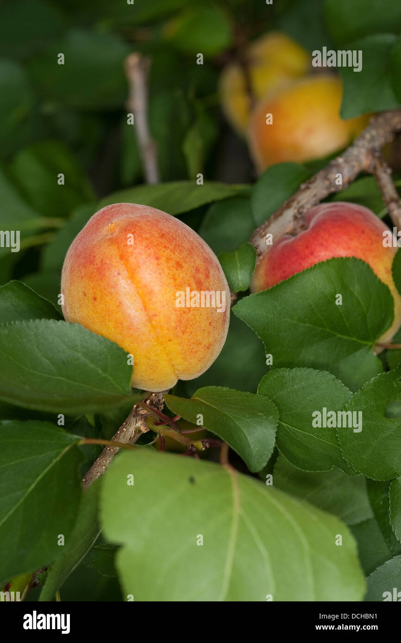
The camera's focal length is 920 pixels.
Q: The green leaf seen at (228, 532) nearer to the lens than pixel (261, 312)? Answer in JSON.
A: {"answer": true}
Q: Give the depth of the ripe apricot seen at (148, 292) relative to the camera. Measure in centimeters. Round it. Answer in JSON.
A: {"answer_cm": 25}
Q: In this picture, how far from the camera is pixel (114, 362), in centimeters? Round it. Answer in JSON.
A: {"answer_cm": 25}
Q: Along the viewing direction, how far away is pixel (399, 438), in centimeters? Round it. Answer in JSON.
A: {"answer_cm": 26}
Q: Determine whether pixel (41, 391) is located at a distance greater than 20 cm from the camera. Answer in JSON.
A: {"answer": true}
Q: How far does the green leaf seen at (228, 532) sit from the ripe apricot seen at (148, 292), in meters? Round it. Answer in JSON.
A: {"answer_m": 0.07}
